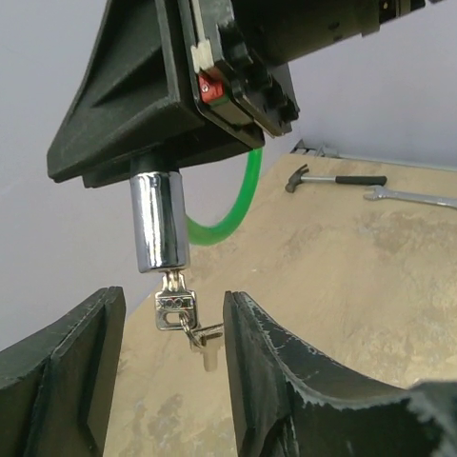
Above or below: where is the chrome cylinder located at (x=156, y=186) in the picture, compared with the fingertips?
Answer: Above.
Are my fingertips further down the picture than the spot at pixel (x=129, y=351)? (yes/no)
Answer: No.
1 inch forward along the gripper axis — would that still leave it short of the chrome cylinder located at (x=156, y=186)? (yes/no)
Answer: Yes.
